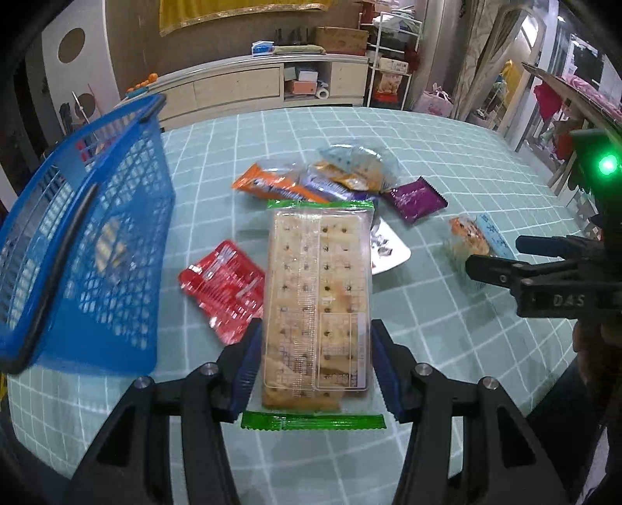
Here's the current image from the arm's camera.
The spot at pixel (x=238, y=314) is at a depth of 17.0 cm.
The spot at pixel (x=276, y=340) is at a depth of 10.7 cm.
The spot at pixel (x=158, y=98) is at a depth of 14.3 cm.
The spot at pixel (x=406, y=451) is at a depth of 11.9 cm.
The spot at pixel (x=479, y=160) is at a depth of 35.2 cm.
